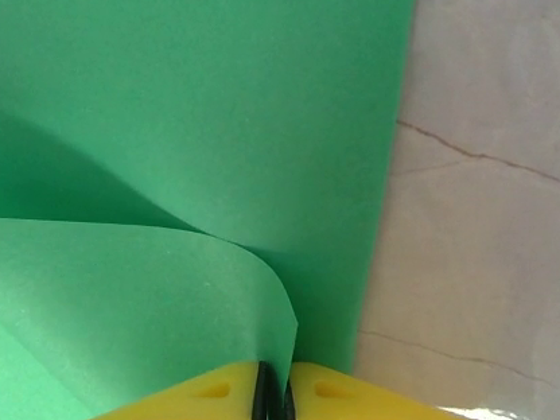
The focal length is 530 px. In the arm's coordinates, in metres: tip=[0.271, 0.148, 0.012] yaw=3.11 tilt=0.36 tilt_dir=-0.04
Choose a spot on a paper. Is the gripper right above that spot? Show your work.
Paper: pixel (136, 66)
Where the gripper would land: (280, 372)
Gap right in the image ≈ -0.021 m
Gap up in the image ≈ 0.054 m
Image right, in the arm's axes = (cos(yaw), sin(yaw)) = (cos(3.11), sin(3.11)) = (-1.000, 0.032)
Image up, in the arm's axes = (-sin(yaw), cos(yaw)) = (-0.032, -1.000)
Move = gap right × image right + gap up × image up = -0.021 × (-1.000, 0.032) + 0.054 × (-0.032, -1.000) = (0.019, -0.055) m
Target = tip + move = (0.271, 0.148) + (0.019, -0.055) = (0.290, 0.093) m
Distance to move = √(0.019² + (-0.055)²) = 0.058 m
Lined up (within 0.02 m)? 0.058 ≥ 0.02, so no
